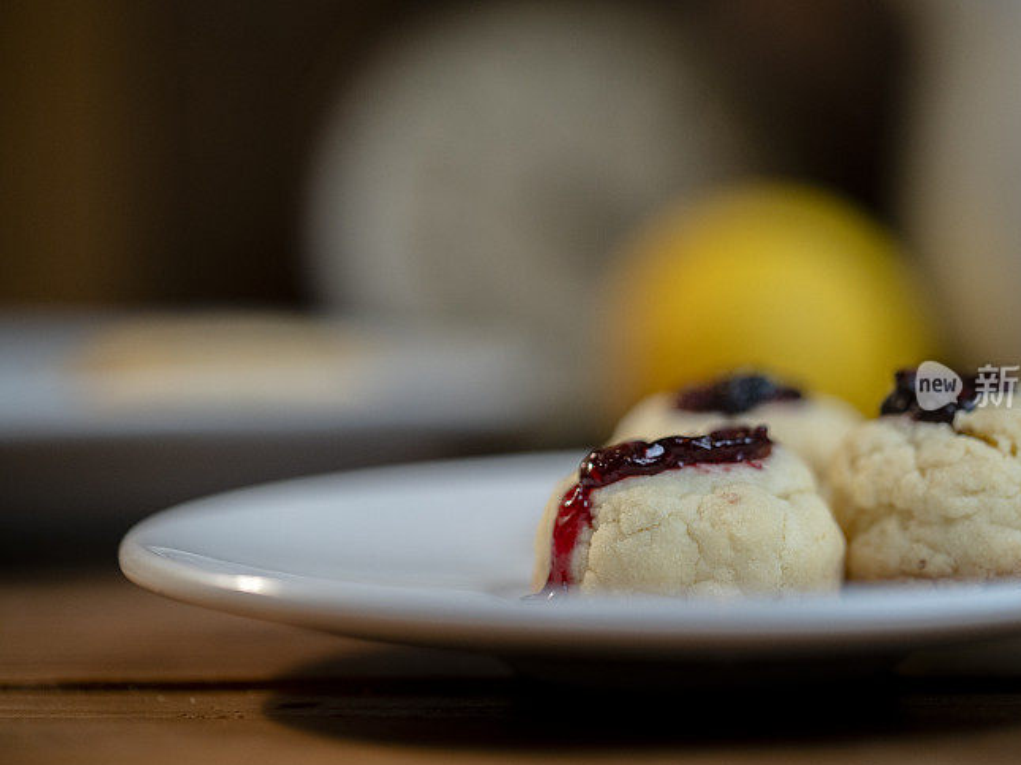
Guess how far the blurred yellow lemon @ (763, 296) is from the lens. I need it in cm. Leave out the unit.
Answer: 50.6
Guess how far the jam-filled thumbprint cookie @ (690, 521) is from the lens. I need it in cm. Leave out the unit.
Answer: 25.4
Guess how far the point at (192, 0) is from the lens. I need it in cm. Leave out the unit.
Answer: 71.5
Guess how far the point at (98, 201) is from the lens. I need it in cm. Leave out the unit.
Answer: 72.6
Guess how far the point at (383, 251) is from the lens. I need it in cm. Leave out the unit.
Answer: 69.9
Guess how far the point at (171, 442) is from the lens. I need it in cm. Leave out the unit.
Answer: 40.2
